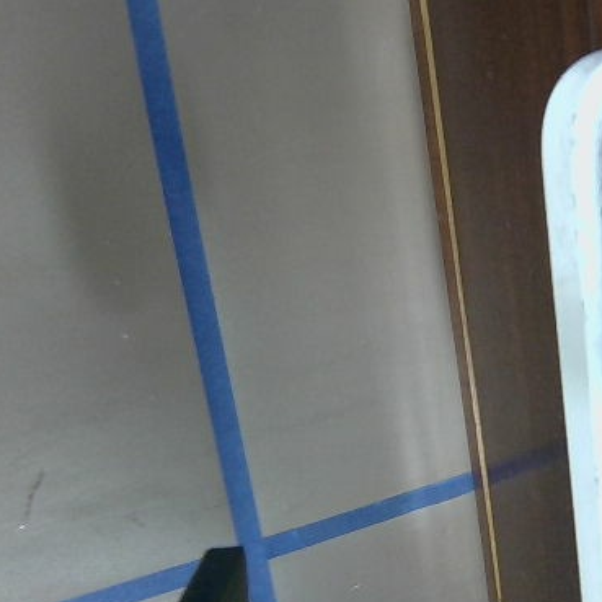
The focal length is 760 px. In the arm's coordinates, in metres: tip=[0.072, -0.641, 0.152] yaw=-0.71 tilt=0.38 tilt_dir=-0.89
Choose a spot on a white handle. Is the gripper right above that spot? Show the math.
White handle: at (581, 101)
Spot straight below the gripper: (305, 371)
Gap right in the picture ≈ 0.021 m
Gap up in the picture ≈ 0.094 m
Picture right, in the arm's axes = (cos(yaw), sin(yaw)) = (cos(-0.71), sin(-0.71)) = (0.758, -0.652)
Picture up, in the arm's axes = (-sin(yaw), cos(yaw)) = (0.652, 0.758)
Move = gap right × picture right + gap up × picture up = 0.021 × (0.758, -0.652) + 0.094 × (0.652, 0.758) = (0.077, 0.058) m
Target = tip + move = (0.072, -0.641) + (0.077, 0.058) = (0.149, -0.583) m
Distance to move = √(0.077² + 0.058²) = 0.096 m
Lined up (within 0.02 m)? 0.096 ≥ 0.02, so no
